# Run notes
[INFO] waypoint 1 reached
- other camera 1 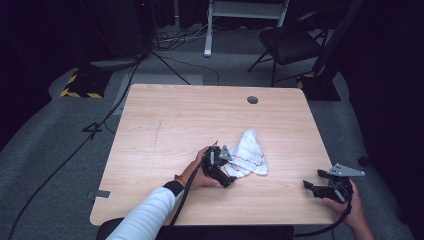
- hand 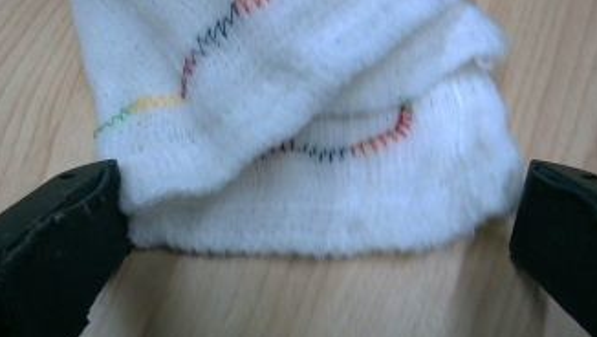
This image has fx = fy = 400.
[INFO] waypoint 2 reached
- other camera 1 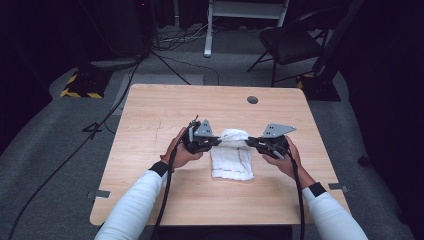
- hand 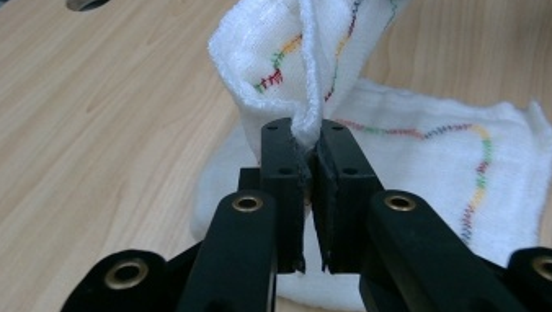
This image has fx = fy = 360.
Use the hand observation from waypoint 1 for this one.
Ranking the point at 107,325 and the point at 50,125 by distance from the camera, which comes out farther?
point at 50,125
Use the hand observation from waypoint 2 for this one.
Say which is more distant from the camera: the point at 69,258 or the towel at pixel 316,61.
point at 69,258
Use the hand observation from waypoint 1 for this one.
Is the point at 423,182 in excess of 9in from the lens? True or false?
False
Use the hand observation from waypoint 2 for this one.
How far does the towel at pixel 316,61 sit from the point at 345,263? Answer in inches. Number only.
2.1
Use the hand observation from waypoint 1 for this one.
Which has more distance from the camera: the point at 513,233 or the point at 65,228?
point at 513,233
